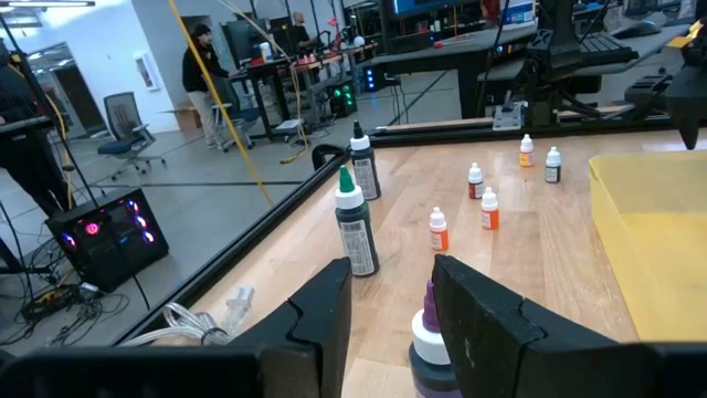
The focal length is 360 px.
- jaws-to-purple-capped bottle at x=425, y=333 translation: 1.2in right, 3.6in down and 3.1in forward
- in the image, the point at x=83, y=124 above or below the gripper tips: above
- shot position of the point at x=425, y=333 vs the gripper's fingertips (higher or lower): lower
